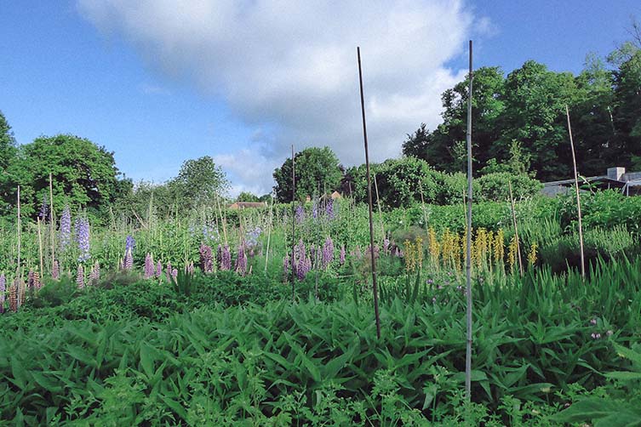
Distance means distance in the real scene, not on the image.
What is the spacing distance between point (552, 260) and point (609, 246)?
85 cm

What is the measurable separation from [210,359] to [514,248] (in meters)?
4.50

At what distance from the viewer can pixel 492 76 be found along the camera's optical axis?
40.4 meters

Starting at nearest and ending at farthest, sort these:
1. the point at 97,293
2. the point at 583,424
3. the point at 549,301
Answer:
the point at 583,424, the point at 549,301, the point at 97,293

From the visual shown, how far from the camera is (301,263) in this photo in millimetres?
6289

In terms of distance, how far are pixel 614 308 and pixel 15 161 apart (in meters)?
37.4

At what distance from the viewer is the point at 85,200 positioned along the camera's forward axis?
116ft

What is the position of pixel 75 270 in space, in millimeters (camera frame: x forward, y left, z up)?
(7938, 4584, -1058)

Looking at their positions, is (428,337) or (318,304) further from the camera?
(318,304)

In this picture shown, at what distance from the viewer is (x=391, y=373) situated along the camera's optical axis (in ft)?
6.71

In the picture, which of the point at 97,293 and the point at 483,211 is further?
the point at 483,211

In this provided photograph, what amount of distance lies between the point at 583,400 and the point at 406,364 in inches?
32.7

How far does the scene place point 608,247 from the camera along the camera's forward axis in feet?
20.8

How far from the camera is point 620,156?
33.8 meters

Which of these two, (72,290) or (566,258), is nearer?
(72,290)

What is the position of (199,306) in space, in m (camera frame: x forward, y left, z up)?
(4.02, 1.14, -0.88)

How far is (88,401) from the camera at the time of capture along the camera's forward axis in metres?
1.81

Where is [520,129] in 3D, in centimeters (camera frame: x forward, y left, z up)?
(3466, -1633, 684)

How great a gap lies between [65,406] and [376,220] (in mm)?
10356

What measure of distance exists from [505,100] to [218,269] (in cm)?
3733

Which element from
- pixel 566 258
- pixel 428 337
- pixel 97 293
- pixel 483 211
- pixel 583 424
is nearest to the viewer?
pixel 583 424

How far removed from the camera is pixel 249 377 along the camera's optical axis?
69.6 inches

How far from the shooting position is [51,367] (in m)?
2.21
